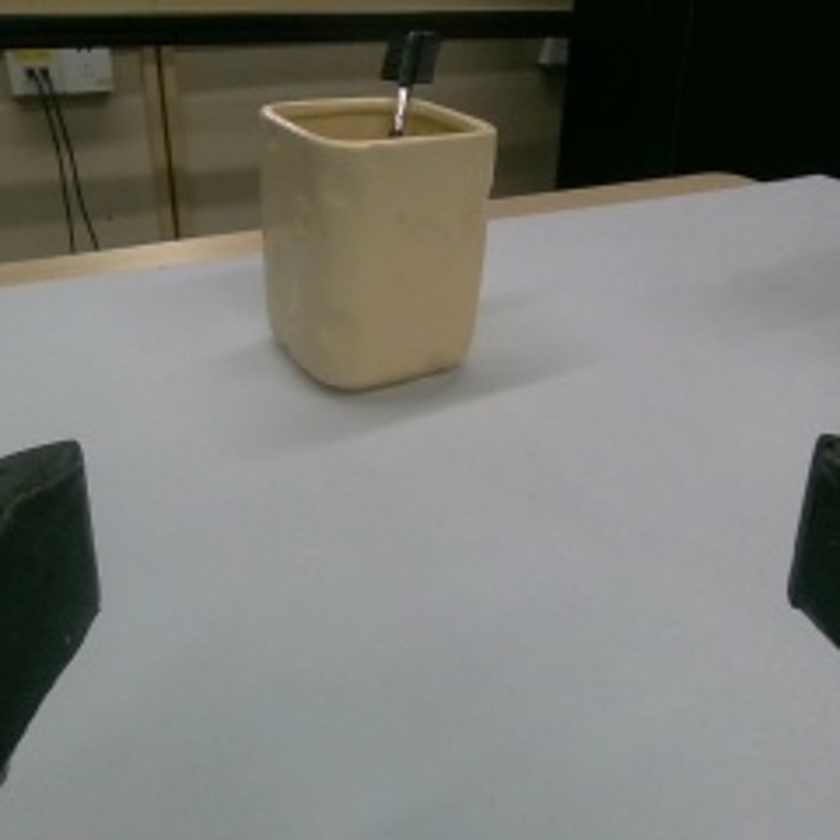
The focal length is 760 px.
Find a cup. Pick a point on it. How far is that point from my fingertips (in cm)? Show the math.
Where the fingertips would meet: pixel (434, 470), depth ≈ 11.4 cm
Cup: pixel (379, 246), depth ≈ 29.7 cm
Forward = object depth - fingertip depth = 29.7 - 11.4 = 18.3 cm
Right of the fingertips ≈ -0.6 cm
Down from the fingertips ≈ -7.5 cm
Total distance = √(forward² + right² + down²) = √(18.3² + (-0.6)² + (-7.5)²) = 19.8 cm
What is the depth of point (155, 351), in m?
0.366
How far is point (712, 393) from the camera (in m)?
0.348
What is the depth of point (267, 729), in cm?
19.6
